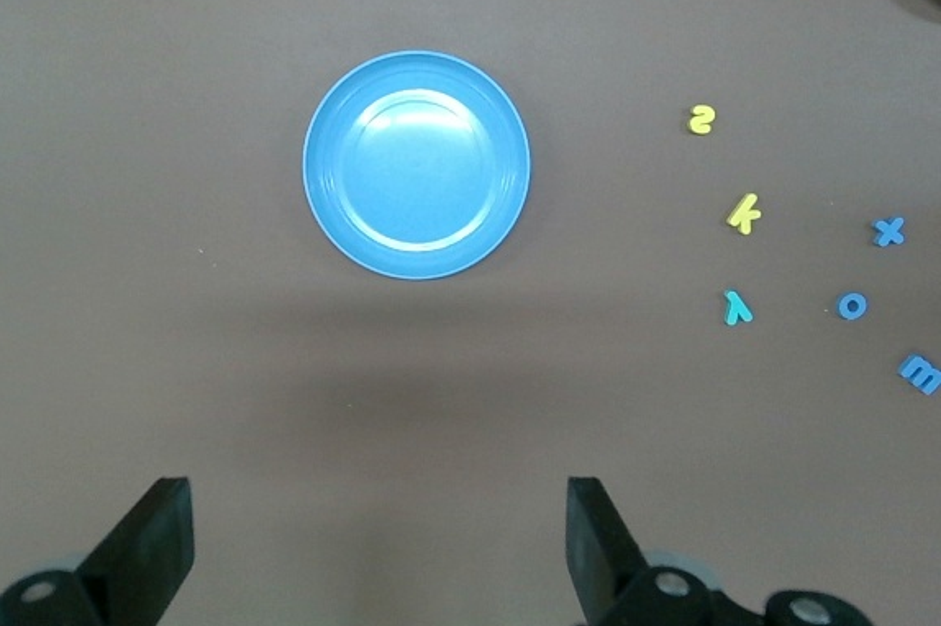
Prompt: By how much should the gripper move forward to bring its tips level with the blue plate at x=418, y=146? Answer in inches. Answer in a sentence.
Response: The blue plate at x=418, y=146 lies ahead of the gripper tips, along the gripper axis, by 16.2 inches.

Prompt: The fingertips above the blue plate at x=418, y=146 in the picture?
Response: No.

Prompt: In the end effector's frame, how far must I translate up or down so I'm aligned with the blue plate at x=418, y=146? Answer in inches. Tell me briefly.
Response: It's 4.7 inches up in the gripper's frame.

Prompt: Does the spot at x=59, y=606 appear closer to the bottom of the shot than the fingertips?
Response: Yes.

